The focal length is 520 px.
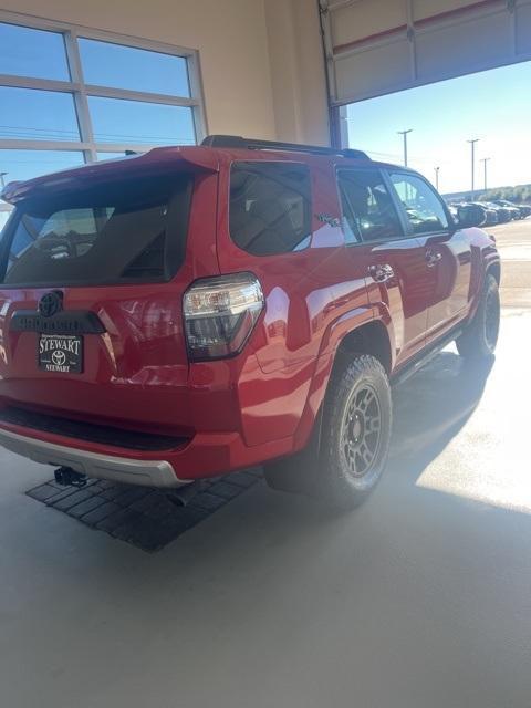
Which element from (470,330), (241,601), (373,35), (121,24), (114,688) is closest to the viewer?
(114,688)

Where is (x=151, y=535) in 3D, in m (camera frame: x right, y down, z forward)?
(-0.58, 0.92, 2.63)

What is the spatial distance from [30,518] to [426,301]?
2.73 meters

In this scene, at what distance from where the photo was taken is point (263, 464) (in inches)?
84.7

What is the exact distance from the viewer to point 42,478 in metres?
3.43

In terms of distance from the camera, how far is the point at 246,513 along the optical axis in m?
2.77

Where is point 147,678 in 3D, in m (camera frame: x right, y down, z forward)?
(-0.41, 1.12, 1.81)

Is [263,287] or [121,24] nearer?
[263,287]

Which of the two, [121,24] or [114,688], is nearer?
[114,688]

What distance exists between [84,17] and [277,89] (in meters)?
3.38

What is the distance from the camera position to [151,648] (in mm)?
1941

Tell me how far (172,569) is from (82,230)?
1.56 m

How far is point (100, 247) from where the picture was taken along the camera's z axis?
2.11 meters

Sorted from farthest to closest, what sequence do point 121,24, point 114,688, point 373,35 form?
point 373,35 > point 121,24 > point 114,688

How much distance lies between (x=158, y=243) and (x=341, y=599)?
1.56 metres

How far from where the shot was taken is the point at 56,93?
6.23 m

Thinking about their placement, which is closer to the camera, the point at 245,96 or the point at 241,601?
the point at 241,601

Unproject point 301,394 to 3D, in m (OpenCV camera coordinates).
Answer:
(0.15, 0.16, 2.12)

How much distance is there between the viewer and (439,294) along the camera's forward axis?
11.9 ft

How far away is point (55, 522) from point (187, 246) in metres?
1.85

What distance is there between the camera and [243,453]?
1933 mm

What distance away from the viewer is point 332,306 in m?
2.29

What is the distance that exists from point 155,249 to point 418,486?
1.91 metres
